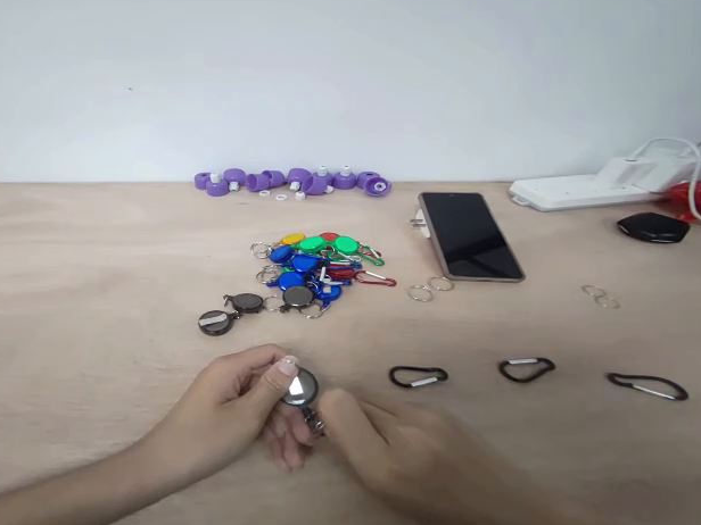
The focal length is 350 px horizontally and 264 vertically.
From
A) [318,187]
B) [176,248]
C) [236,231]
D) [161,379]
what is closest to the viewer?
[161,379]

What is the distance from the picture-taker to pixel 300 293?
37.3cm

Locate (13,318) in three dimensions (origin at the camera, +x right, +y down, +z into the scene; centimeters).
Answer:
(-34.6, 8.5, 29.7)

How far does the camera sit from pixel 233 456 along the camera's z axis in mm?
216

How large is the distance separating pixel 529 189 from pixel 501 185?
2.52 inches

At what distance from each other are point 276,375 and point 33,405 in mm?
210

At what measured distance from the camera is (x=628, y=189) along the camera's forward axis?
644 mm

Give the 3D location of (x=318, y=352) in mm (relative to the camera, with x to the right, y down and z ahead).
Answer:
(-32, 107, 344)

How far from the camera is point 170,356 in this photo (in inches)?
12.09

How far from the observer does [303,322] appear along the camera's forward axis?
367 millimetres

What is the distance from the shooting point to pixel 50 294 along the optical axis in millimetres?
328

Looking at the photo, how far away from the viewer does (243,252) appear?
430mm

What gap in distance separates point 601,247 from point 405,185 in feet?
0.867

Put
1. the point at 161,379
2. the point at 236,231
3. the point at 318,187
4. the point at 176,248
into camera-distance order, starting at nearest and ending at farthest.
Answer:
1. the point at 161,379
2. the point at 176,248
3. the point at 236,231
4. the point at 318,187

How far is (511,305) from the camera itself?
1.420 feet

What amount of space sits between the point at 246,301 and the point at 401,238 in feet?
0.780

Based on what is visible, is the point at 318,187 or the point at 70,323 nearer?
the point at 70,323

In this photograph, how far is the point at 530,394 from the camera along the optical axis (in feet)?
1.166

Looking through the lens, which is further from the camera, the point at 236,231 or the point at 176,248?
the point at 236,231

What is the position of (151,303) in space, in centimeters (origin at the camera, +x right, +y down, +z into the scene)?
(-21.0, 6.2, 34.5)

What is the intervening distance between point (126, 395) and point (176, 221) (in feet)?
1.005

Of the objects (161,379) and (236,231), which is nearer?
(161,379)

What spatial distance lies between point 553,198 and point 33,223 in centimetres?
76.4
